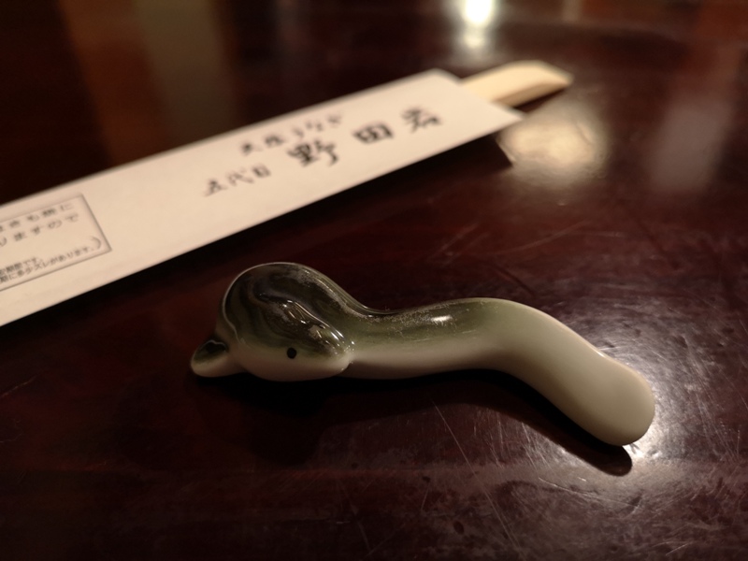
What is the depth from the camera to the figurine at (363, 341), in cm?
9.1
